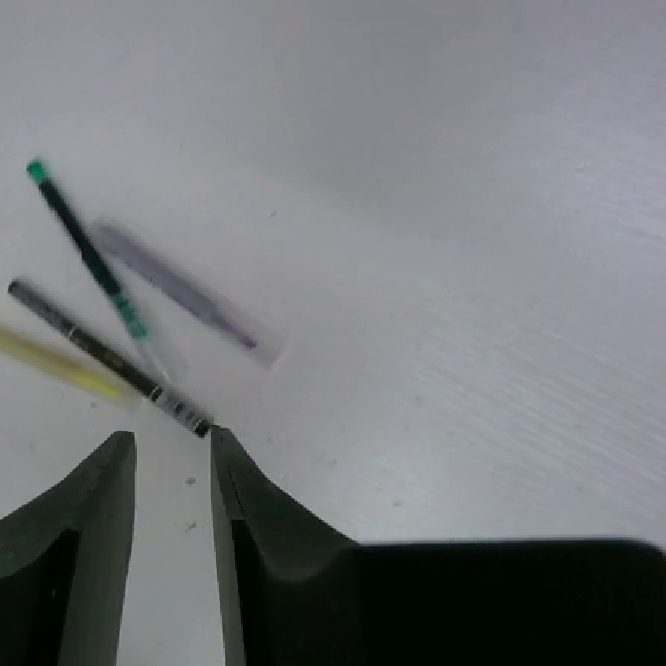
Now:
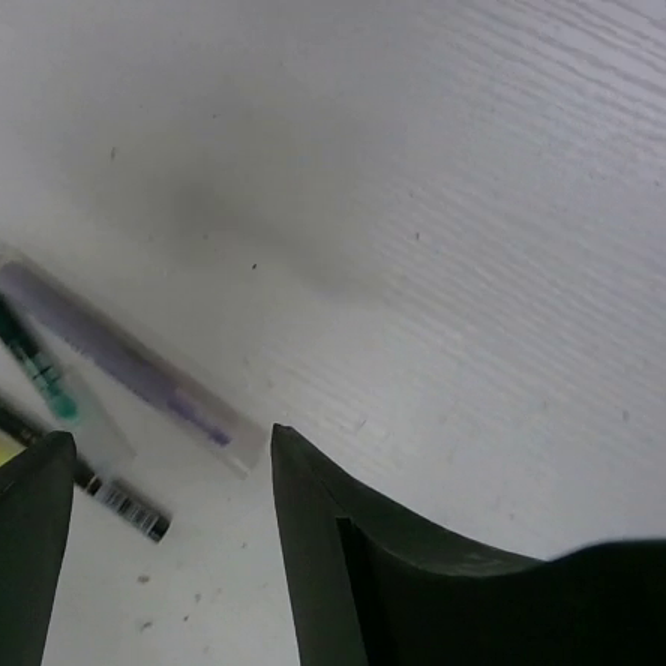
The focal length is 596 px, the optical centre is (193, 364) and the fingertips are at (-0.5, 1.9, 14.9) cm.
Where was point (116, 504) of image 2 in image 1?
[172, 406]
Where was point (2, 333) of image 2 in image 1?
[97, 276]
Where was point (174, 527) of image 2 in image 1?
[214, 425]
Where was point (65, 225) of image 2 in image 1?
[145, 196]
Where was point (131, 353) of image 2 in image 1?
[187, 284]
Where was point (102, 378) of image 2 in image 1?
[166, 303]
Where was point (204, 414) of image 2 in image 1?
[238, 326]
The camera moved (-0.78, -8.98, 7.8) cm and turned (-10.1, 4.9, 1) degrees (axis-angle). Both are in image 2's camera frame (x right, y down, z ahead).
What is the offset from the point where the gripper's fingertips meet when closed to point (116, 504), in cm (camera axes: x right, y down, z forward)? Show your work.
Match in image 1: (172, 406)
Lens distortion: small
Without the rotation = (172, 406) rotated by (10.1, -4.9, -1) degrees = (120, 301)
Shift in y = 301 - 504 = -203 px
Pixels from centre = 301 - 364 = -63 px
Depth = (focal length × move down - pixels from centre × move ahead) / shift = (596 × (-8.98) - (-63) × 7.8) / (-203) = (-5352.08 - (-491.4)) / (-203) = -4860.68 / (-203) = 23.9 cm
Right of the camera = (x - centre x) × depth / focal length = (116 - 193) × 23.9 / 596 = -3.1 cm
Down from the camera = (y - centre y) × depth / focal length = (504 - 364) × 23.9 / 596 = 5.6 cm
From the fingertips = (right, down, depth) - fingertips = (-3.1, 5.6, 23.9) - (-0.5, 1.9, 14.9) = (-2.6, 3.7, 9.0) cm
Between the fingers? no
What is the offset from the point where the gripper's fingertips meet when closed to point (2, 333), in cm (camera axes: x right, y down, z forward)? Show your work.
Match in image 1: (97, 276)
Lens distortion: small
Without the rotation = (97, 276) rotated by (10.1, -4.9, -1) degrees = (36, 164)
Shift in y = 164 - 333 = -169 px
Pixels from centre = 164 - 364 = -200 px
Depth = (focal length × move down - pixels from centre × move ahead) / shift = (596 × (-8.98) - (-200) × 7.8) / (-169) = (-5352.08 - (-1560)) / (-169) = -3792.08 / (-169) = 22.4 cm
Right of the camera = (x - centre x) × depth / focal length = (2 - 193) × 22.4 / 596 = -7.2 cm
Down from the camera = (y - centre y) × depth / focal length = (333 - 364) × 22.4 / 596 = -1.2 cm
From the fingertips = (right, down, depth) - fingertips = (-7.2, -1.2, 22.4) - (-0.5, 1.9, 14.9) = (-6.7, -3.1, 7.5) cm
Between the fingers? no
